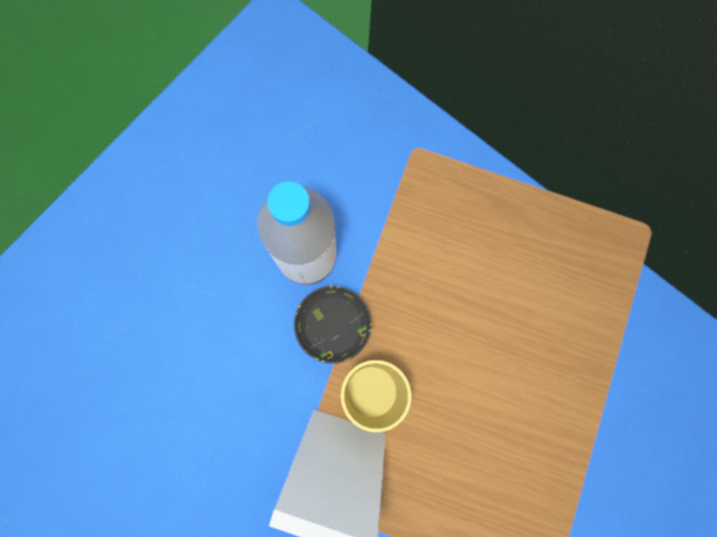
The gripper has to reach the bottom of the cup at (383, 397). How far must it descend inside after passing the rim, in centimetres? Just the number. 7.3
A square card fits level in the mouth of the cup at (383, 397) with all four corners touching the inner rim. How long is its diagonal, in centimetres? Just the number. 5.7
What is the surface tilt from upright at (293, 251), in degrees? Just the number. 27
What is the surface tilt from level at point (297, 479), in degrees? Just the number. 68
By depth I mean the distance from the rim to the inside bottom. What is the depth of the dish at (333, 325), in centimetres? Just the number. 1.5
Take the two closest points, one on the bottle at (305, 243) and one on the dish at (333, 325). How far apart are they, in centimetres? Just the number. 0.8
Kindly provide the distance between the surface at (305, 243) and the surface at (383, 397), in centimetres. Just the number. 19.9
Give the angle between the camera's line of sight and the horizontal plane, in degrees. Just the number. 79
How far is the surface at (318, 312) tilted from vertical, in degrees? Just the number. 89
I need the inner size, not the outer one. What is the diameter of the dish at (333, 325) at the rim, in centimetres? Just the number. 7.6
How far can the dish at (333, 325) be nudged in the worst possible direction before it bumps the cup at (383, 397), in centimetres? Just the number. 1.1
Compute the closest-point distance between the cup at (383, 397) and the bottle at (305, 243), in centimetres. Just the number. 9.6
